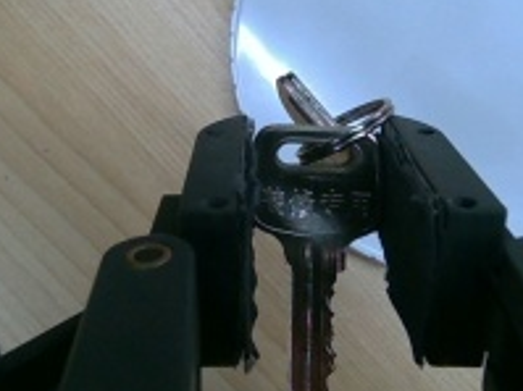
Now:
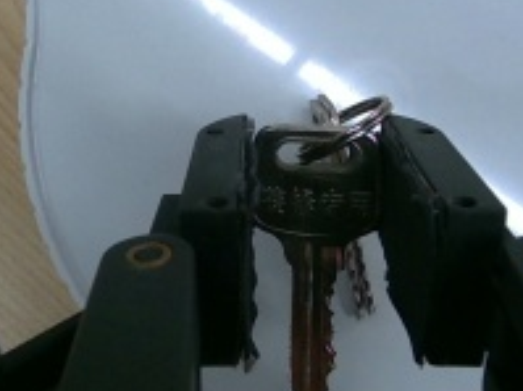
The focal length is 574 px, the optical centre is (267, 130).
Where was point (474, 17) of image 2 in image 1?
out of view
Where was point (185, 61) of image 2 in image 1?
[338, 8]
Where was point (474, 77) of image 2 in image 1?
out of view
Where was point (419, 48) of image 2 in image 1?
[491, 15]
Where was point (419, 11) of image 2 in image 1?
out of view
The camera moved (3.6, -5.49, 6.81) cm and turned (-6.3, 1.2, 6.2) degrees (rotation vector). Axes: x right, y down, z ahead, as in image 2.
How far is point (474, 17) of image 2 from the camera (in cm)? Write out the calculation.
In image 1: out of view, so can't triangulate
Estimated depth ≈ 14.1 cm
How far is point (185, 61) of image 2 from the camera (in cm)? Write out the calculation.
In image 1: (338, 8)
Lens distortion: small
Without the rotation = (338, 8) rotated by (6.3, -1.2, -6.2) degrees = (310, -66)
Parallax in y = -66 - 61 = -127 px
Pixels from centre = -66 - 130 = -196 px
Depth = (focal length * move down - pixels from centre * move ahead) / parallax = (574 * (-5.49) - (-196) * 6.81) / (-127) = (-3151.26 - (-1334.76)) / (-127) = -1816.5 / (-127) = 14.3 cm
